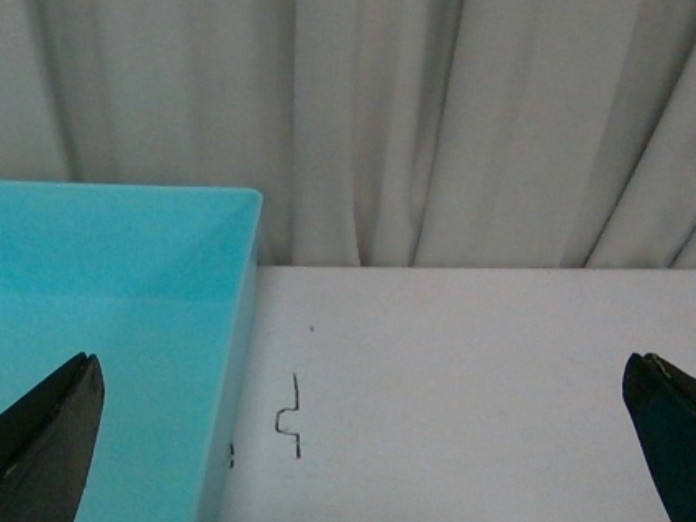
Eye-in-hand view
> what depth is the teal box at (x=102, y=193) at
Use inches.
18.4
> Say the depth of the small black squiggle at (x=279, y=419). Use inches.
17.1
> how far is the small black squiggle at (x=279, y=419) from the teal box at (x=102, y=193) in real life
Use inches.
8.1
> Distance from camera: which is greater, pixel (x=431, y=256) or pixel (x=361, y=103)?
pixel (x=431, y=256)
